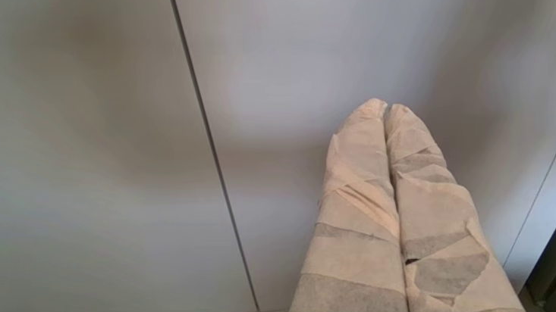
* **more distant: pixel x=31, y=292 or pixel x=550, y=29:** Pixel x=31, y=292.
* **Distance (pixel x=550, y=29, pixel x=263, y=9):** 304 millimeters.
* **the cabinet at pixel x=45, y=97 depth (from camera):** 525 millimeters.
